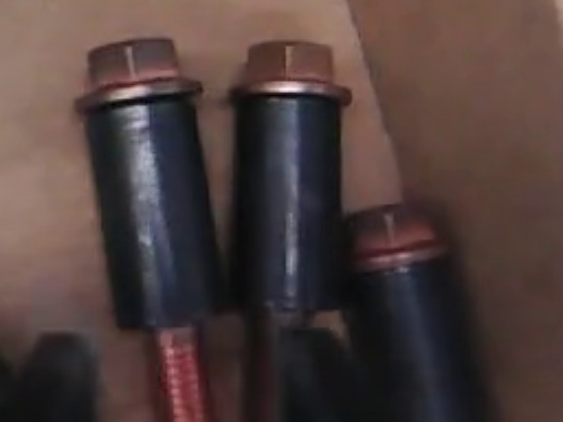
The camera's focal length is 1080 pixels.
**If a marble started at the copper bolt located at (396, 234) and rolled straight toward the right edge of the photo, would it cross the photo's centre line?
a: yes
b: no**
b

**Which way, left or right, should you tell someone standing in front of the camera and facing it to turn so the copper-coloured flanged hex-head bolt located at (137, 102) is straight ahead?
a: right
b: left**
a

**If x increases rightward in the image, is the image x of the copper-coloured flanged hex-head bolt located at (137, 102) minus the image x of the copper bolt located at (396, 234) positive or negative?
a: negative
b: positive**
a

